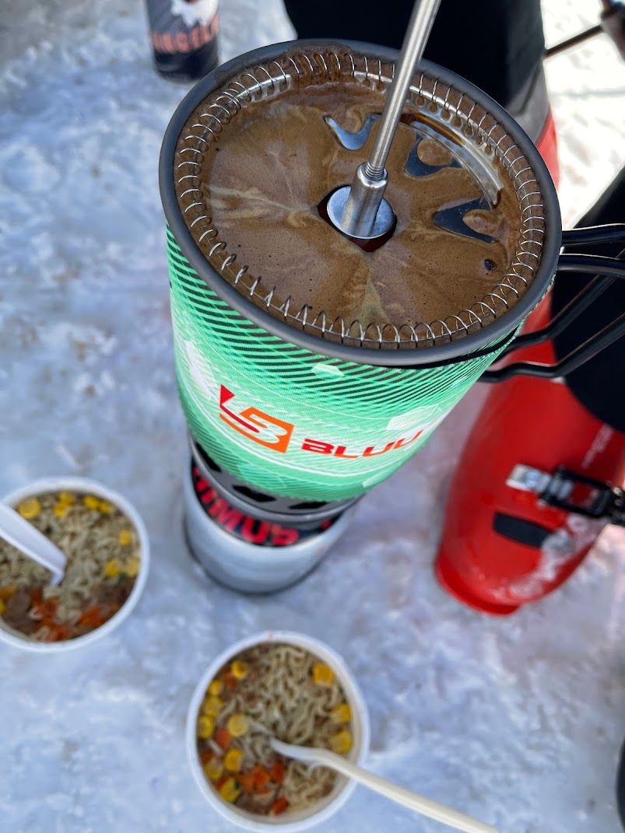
What does the coffee foam at pixel (314,253) measure lengthwise, in m? Format: JSON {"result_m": 0.126}
Which has the larger distance to the camera, the instant ramen noodles at pixel (264,714) or the coffee foam at pixel (314,253)? Format: JSON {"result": "instant ramen noodles"}
Looking at the picture, what's the actual width of the instant ramen noodles at pixel (264,714), in m? Format: JSON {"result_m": 0.086}
